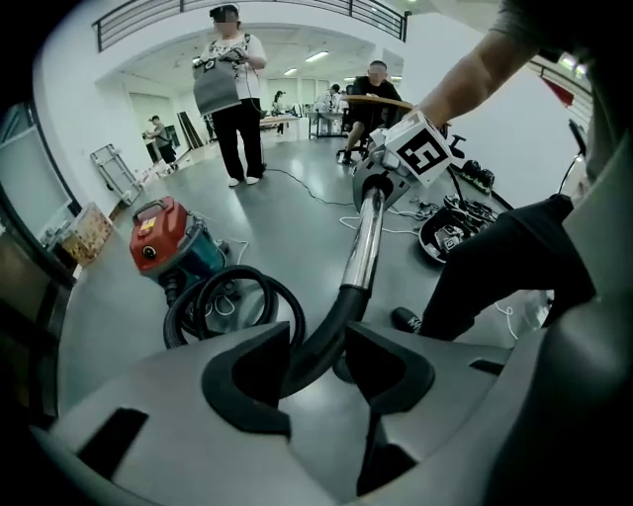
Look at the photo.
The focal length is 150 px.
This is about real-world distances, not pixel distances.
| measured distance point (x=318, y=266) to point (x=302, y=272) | 3.6in |
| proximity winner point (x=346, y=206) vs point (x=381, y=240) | point (x=381, y=240) |
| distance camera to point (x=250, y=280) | 26.9in |
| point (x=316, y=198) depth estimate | 45.3in |
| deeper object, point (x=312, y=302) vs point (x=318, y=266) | point (x=318, y=266) |
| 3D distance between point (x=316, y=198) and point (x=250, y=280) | 31.3in |
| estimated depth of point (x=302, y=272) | 28.5in |
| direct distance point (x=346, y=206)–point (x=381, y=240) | 15.5in |
